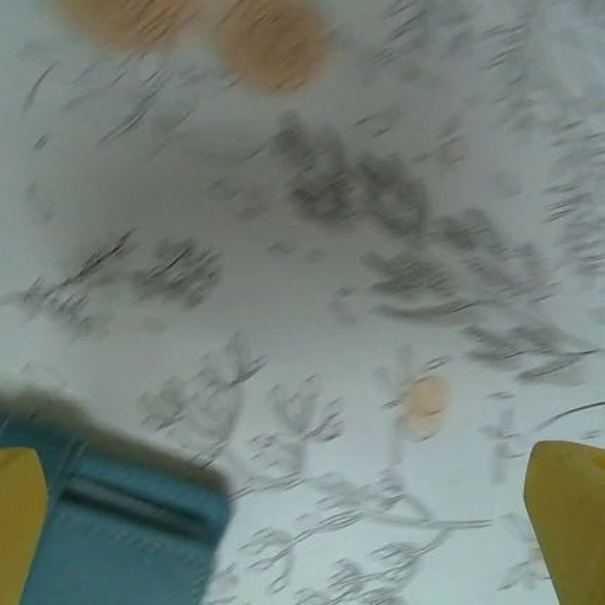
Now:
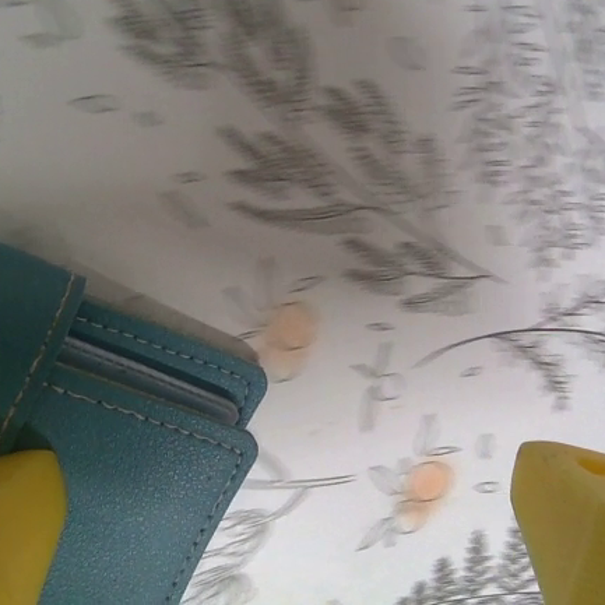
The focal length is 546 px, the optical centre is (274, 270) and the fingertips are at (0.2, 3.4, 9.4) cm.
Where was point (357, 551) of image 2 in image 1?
[499, 590]
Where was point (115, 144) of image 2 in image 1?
[295, 273]
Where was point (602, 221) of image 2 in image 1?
out of view
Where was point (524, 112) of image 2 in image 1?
out of view
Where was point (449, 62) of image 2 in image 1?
[540, 185]
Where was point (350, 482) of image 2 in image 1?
[487, 527]
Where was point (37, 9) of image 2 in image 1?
[244, 194]
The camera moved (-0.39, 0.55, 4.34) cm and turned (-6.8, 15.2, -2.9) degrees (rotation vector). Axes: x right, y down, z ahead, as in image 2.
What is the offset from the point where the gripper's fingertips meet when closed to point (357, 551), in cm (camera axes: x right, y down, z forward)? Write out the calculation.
In image 1: (499, 590)
Lens distortion: small
Without the rotation = (499, 590) rotated by (6.8, -15.2, 2.9) degrees = (322, 498)
Shift in y = 498 - 551 = -53 px
Pixels from centre = 498 - 270 = 228 px
Depth = (focal length * move down - pixels from centre * move ahead) / shift = (546 * 0.55 - 228 * 4.34) / (-53) = (300.3 - 989.52) / (-53) = -689.22 / (-53) = 13.0 cm
Right of the camera = (x - centre x) * depth / focal length = (357 - 274) * 13.0 / 546 = 2.0 cm
Down from the camera = (y - centre y) * depth / focal length = (551 - 270) * 13.0 / 546 = 6.7 cm
From the fingertips = (right, down, depth) - fingertips = (2.0, 6.7, 13.0) - (0.2, 3.4, 9.4) = (1.8, 3.3, 3.6) cm
Is that point where the fingertips would close? no
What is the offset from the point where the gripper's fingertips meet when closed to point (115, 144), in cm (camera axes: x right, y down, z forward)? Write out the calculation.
In image 1: (295, 273)
Lens distortion: small
Without the rotation = (295, 273) rotated by (6.8, -15.2, 2.9) degrees = (149, 204)
Shift in y = 204 - 144 = 60 px
Pixels from centre = 204 - 270 = -66 px
Depth = (focal length * move down - pixels from centre * move ahead) / shift = (546 * 0.55 - (-66) * 4.34) / 60 = (300.3 - (-286.44)) / 60 = 586.74 / 60 = 9.8 cm
Right of the camera = (x - centre x) * depth / focal length = (115 - 274) * 9.8 / 546 = -2.9 cm
Down from the camera = (y - centre y) * depth / focal length = (144 - 270) * 9.8 / 546 = -2.3 cm
From the fingertips = (right, down, depth) - fingertips = (-2.9, -2.3, 9.8) - (0.2, 3.4, 9.4) = (-3.1, -5.7, 0.4) cm
Is that point where the fingertips would close? no
